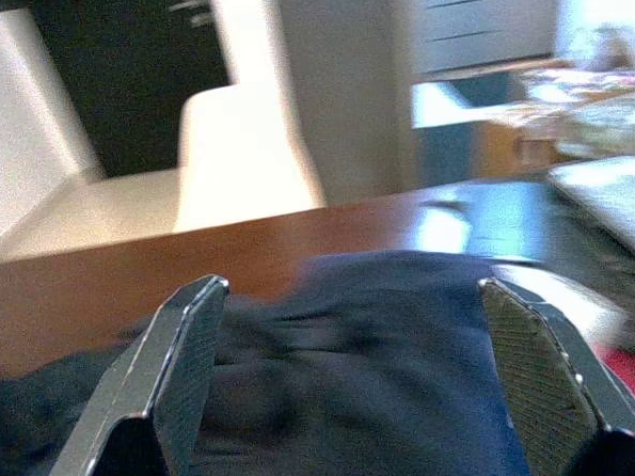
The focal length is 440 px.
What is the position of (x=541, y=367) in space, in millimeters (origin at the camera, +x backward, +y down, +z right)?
(-81, 25, 42)

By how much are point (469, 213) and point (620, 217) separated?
0.156 metres

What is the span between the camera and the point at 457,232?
47.8 cm

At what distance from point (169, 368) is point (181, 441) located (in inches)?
0.58

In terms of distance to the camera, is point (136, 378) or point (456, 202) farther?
point (456, 202)

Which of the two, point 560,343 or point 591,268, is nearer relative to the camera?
point 560,343

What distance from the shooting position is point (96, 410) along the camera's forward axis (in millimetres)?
69

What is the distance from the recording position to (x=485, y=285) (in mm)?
112

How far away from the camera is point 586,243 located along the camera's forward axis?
39.6 centimetres

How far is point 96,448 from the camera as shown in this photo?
0.063 metres

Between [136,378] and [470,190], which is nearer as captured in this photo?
[136,378]

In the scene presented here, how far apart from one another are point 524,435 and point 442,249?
386 mm

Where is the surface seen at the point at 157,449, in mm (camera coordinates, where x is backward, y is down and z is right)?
(-70, 34, -25)

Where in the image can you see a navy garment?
(390, 340)

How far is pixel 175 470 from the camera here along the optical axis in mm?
76

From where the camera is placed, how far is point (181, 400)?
0.256ft

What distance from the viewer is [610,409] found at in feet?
0.219
